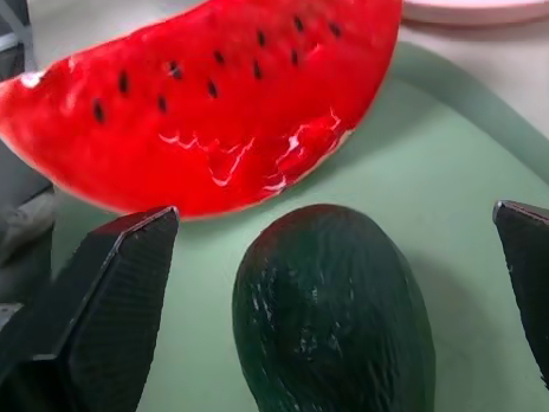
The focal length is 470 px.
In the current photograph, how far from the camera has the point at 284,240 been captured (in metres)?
0.14

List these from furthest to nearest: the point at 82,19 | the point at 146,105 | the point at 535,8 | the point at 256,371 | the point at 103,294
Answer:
the point at 82,19 → the point at 535,8 → the point at 146,105 → the point at 256,371 → the point at 103,294

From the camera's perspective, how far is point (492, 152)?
19.6 centimetres

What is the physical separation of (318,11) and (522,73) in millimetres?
107

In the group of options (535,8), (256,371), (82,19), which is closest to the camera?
(256,371)

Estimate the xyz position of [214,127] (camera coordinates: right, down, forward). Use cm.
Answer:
(-2.3, -3.1, 18.4)

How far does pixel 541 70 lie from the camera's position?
0.21 meters

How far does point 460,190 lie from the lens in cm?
18.9

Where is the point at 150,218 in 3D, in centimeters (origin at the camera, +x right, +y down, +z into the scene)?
(-2.3, 0.2, 8.9)

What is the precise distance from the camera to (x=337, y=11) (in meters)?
0.18

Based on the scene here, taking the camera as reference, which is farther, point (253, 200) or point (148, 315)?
point (253, 200)

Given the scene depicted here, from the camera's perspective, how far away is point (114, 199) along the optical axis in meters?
0.18

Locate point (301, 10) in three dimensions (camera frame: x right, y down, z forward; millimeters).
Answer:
(10, -75, 176)

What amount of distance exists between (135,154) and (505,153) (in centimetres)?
15.1

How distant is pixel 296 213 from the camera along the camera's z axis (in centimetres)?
14.8

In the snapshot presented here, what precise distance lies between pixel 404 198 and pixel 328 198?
32 millimetres

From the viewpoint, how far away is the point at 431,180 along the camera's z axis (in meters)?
0.20

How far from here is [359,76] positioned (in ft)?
0.64

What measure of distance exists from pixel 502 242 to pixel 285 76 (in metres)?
0.12

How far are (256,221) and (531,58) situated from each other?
0.506 ft

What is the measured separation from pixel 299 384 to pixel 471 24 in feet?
0.66

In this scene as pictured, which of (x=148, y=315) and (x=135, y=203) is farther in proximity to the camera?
(x=135, y=203)

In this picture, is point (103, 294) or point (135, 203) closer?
point (103, 294)
